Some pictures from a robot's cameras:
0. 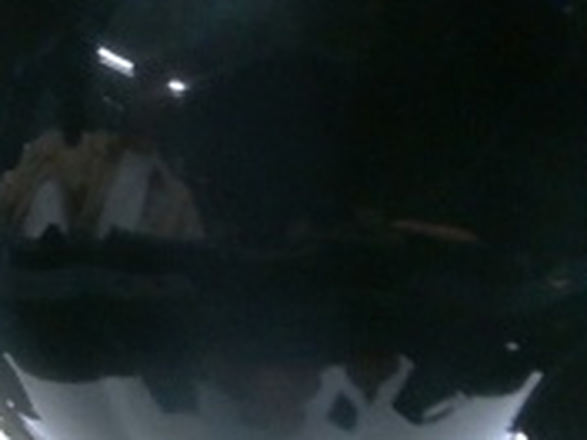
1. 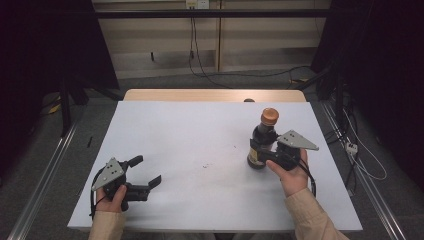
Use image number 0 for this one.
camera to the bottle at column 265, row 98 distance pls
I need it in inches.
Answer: 2.1
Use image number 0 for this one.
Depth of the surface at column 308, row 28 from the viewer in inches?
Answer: 2.1
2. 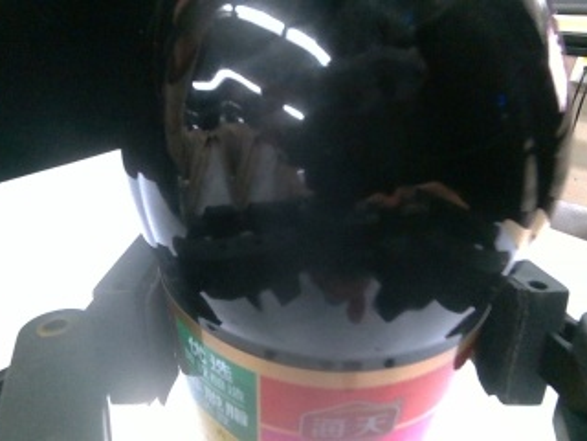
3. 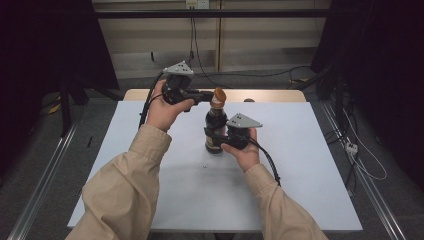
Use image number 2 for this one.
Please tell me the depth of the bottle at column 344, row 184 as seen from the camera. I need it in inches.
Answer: 2.0
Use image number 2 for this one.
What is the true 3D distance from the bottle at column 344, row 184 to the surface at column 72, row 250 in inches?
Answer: 11.7
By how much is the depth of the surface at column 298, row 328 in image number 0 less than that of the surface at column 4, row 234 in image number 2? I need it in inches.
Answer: 9.8
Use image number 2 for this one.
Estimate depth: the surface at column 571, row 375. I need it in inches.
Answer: 2.8
